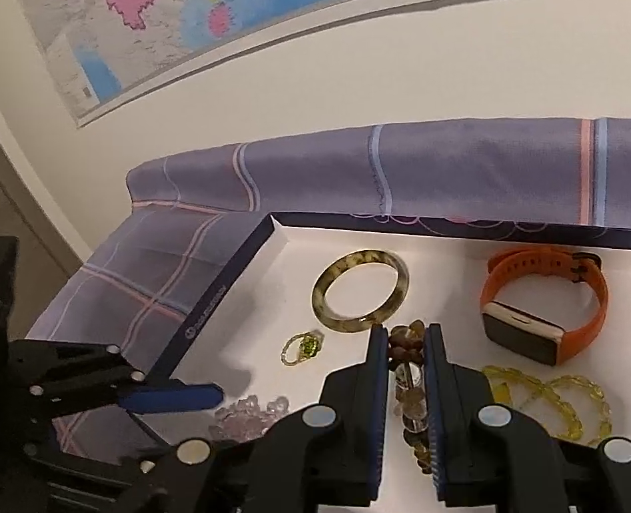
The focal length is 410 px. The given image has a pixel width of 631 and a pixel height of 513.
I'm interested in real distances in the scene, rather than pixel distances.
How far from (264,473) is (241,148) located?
396 mm

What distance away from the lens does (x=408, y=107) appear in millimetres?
298

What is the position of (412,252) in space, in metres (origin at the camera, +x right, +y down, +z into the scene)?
(0.061, -0.002, 0.254)

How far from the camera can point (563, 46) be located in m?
0.20

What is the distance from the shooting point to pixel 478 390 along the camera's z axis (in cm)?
8.8

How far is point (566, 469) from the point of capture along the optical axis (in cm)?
6.1

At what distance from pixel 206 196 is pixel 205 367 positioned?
10.84 inches

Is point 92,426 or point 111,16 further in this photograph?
point 111,16

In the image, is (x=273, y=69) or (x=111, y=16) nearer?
(x=273, y=69)

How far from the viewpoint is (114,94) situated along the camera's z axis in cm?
53.0

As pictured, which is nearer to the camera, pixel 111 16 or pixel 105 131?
pixel 111 16

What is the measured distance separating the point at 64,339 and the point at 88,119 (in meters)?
0.43

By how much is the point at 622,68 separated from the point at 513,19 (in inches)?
3.05

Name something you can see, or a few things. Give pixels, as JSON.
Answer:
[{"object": "clear bead bracelet", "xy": [252, 411]}, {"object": "orange watch", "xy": [589, 318]}, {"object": "yellow bead bracelet", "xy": [552, 395]}, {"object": "brown-and-clear bead bracelet", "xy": [409, 391]}, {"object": "mottled green bangle", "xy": [326, 298]}]

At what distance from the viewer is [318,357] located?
0.24 m

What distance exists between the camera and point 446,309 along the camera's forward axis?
0.22 metres

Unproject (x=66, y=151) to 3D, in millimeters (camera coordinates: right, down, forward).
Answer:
(-613, -233, 832)

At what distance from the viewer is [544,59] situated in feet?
0.69
